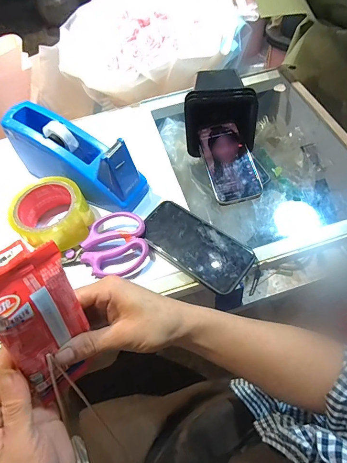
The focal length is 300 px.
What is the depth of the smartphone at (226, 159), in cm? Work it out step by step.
Edges: (217, 125), (243, 201)
Real size across the view ~ 12.6 cm
Apparent size = sqrt((243 - 217)**2 + (201 - 125)**2) = 80 px
Distance from the camera = focal length * real size / apparent size = 300 * 12.6 / 80 = 47.2 cm
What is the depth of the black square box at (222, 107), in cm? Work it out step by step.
Edges: (200, 71), (200, 157)
Real size across the view ~ 14.2 cm
Apparent size = 157 - 71 = 86 px
Distance from the camera = focal length * real size / apparent size = 300 * 14.2 / 86 = 49.5 cm
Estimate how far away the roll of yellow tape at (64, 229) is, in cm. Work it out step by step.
Edges: (7, 215), (95, 215)
Real size across the view ~ 12.6 cm
Apparent size = 95 - 7 = 88 px
Distance from the camera = focal length * real size / apparent size = 300 * 12.6 / 88 = 43.0 cm
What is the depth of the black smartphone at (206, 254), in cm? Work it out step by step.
Edges: (147, 215), (244, 278)
Real size across the view ~ 15.8 cm
Apparent size = sqrt((244 - 147)**2 + (278 - 215)**2) = 116 px
Distance from the camera = focal length * real size / apparent size = 300 * 15.8 / 116 = 40.9 cm
